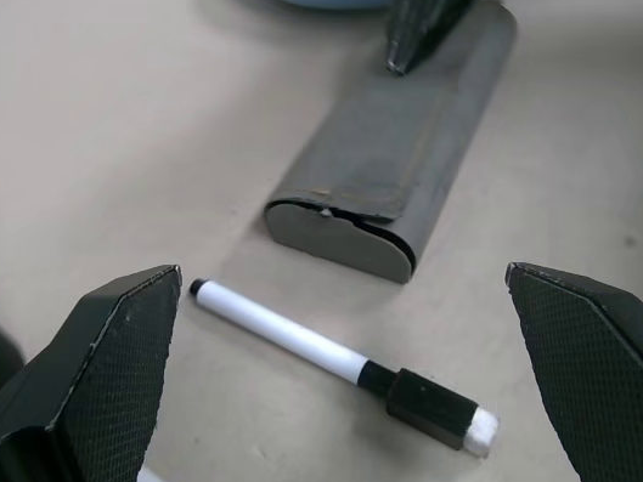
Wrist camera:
Q: The surface at (x=243, y=193) — depth (centimeters)? Return JSON.
A: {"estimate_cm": 21.4}
Q: The surface at (x=124, y=423) — depth (centimeters)? Return JSON.
A: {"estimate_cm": 7.1}
Q: The surface at (x=224, y=299) — depth (centimeters)? Return JSON.
A: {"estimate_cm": 17.0}
